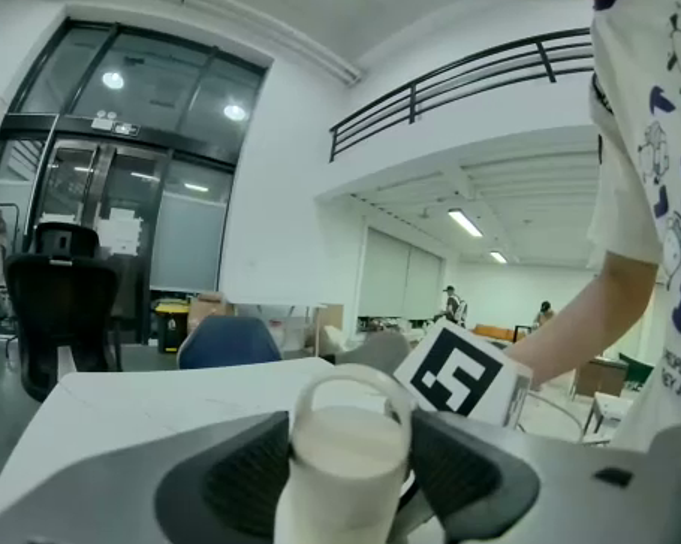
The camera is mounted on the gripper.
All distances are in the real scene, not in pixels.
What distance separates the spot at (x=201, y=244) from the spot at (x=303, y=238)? 1.43 metres.
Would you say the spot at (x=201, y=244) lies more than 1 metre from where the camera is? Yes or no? Yes.
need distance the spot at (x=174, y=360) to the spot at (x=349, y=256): 3.02 metres.
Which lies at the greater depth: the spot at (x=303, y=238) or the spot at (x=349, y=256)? The spot at (x=349, y=256).
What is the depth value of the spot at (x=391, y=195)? 3.65 metres.
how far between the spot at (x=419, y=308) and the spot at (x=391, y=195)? 3.07 metres.
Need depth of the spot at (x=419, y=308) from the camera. 5.44 metres.
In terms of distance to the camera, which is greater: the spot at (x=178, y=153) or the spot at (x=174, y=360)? The spot at (x=178, y=153).
